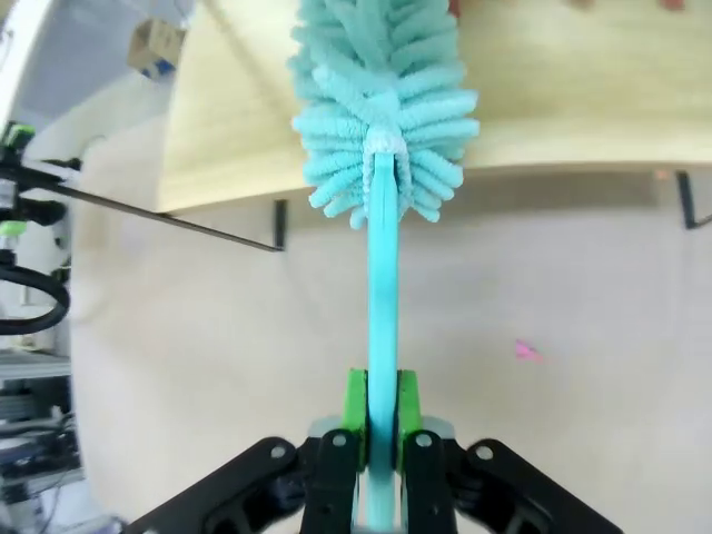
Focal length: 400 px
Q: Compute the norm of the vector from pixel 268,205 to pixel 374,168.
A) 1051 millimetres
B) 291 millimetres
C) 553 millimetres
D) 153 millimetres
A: B
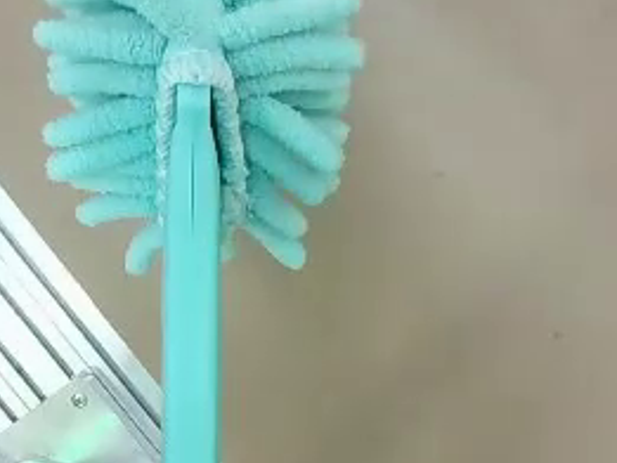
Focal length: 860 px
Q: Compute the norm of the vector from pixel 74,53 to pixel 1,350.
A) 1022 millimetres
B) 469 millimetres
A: B
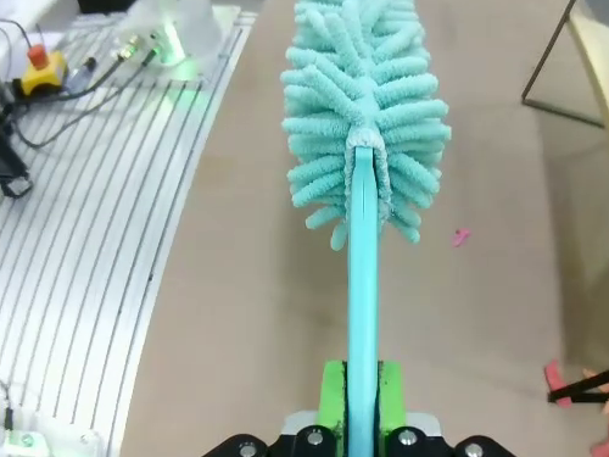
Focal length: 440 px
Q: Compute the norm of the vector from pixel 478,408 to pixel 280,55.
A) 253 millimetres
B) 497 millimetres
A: B
